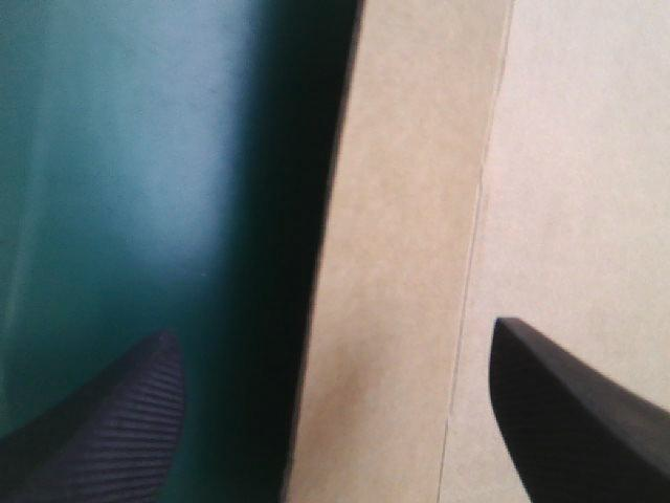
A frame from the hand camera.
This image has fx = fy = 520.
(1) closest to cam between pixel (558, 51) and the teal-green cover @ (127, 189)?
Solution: the teal-green cover @ (127, 189)
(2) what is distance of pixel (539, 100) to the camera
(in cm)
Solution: 21.7 centimetres
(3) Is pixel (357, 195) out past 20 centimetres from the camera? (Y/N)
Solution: N
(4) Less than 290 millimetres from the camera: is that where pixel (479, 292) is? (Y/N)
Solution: Y
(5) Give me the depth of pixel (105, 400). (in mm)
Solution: 86 millimetres
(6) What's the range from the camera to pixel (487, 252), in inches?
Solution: 8.3 inches
